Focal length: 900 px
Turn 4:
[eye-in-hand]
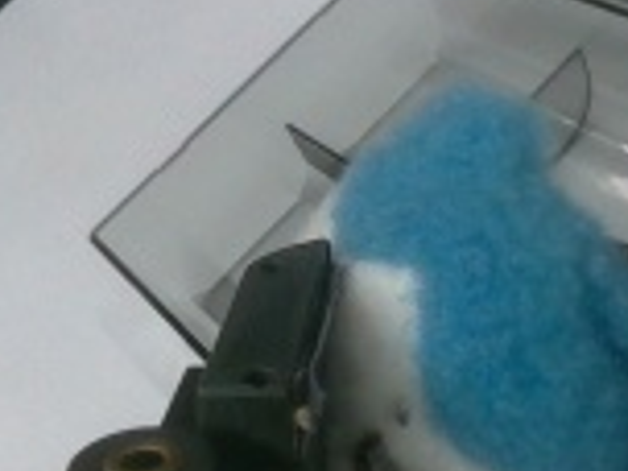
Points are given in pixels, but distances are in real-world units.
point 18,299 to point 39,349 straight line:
3 centimeters
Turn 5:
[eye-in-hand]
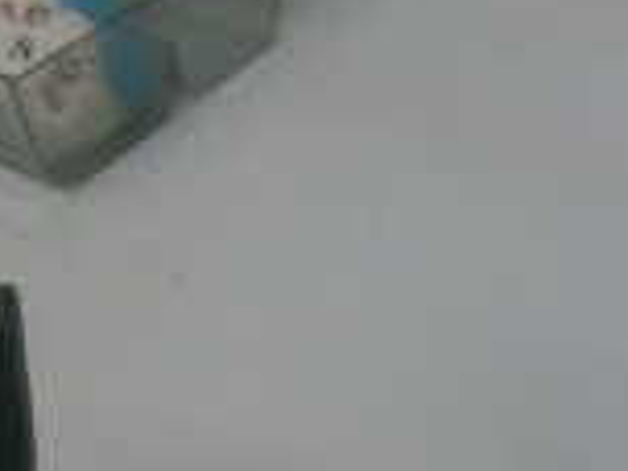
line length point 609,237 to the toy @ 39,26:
19 centimeters
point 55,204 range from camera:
29 centimeters
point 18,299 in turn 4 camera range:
31 centimeters
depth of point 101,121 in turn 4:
35 centimeters
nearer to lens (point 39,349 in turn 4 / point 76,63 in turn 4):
point 39,349 in turn 4
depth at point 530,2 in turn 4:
23 centimeters
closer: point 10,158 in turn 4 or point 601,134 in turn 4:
point 601,134 in turn 4
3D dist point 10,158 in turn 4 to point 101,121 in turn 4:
4 centimeters
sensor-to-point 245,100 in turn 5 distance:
33 centimeters
